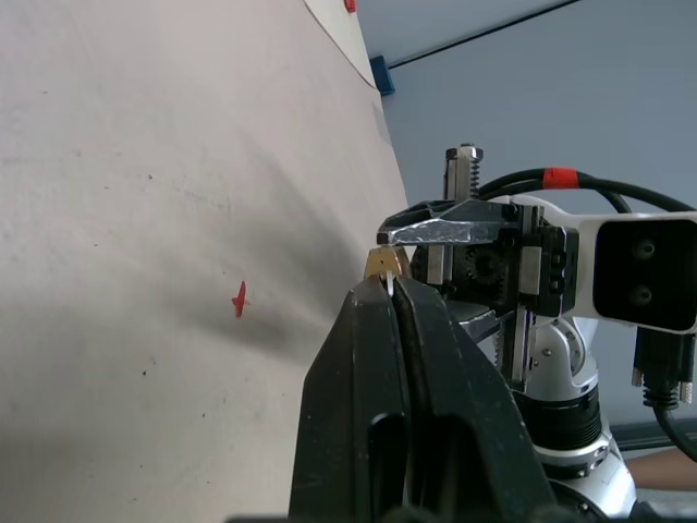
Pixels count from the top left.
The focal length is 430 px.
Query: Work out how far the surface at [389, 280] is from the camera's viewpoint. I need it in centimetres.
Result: 9.7 centimetres
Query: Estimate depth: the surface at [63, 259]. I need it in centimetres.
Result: 10.0 centimetres
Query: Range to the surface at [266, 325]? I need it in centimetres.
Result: 18.1 centimetres
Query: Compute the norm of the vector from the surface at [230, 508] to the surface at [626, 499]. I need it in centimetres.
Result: 28.8 centimetres
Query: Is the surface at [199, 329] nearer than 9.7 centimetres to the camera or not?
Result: No
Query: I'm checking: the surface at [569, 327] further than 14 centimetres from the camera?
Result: Yes
